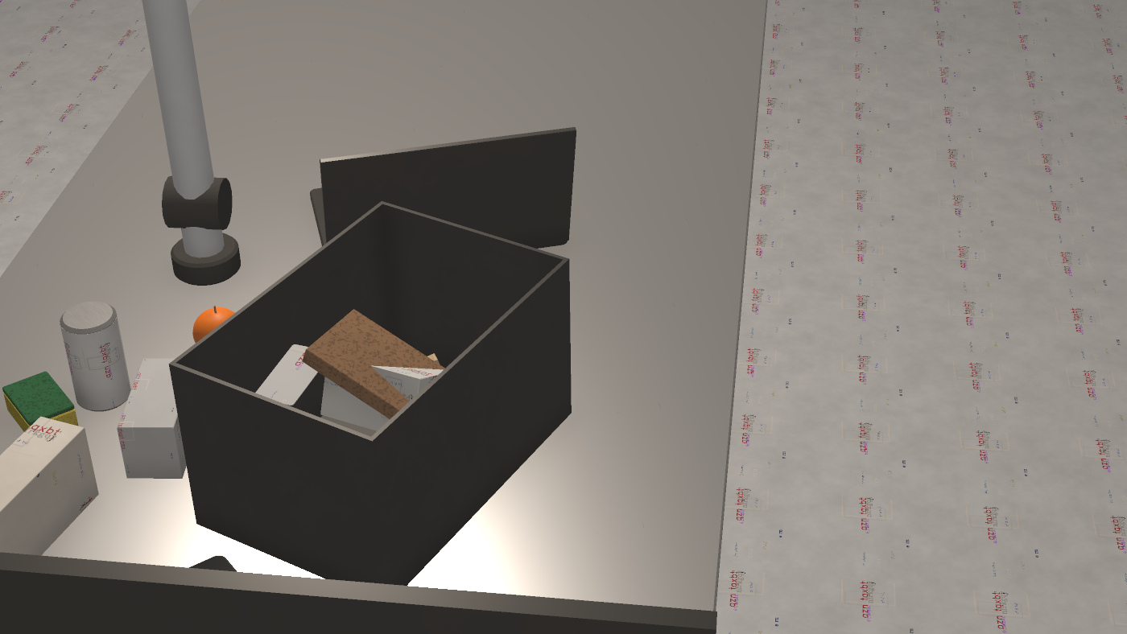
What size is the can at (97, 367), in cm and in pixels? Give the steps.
Actual span: about 13.4 cm
Edges: (85, 303), (106, 411)
Apparent span = sqrt((106 - 85)^2 + (411 - 303)^2) = 110 px
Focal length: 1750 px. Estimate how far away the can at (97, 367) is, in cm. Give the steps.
Distance from the camera = focal length * actual span / apparent span = 1750 * 13.4 / 110 = 213.2 cm
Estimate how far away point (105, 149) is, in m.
2.654
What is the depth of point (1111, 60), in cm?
442.6
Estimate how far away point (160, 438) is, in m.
1.973
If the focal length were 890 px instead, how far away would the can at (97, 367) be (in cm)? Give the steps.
Distance from the camera = focal length * actual span / apparent span = 890 * 13.4 / 110 = 108.4 cm
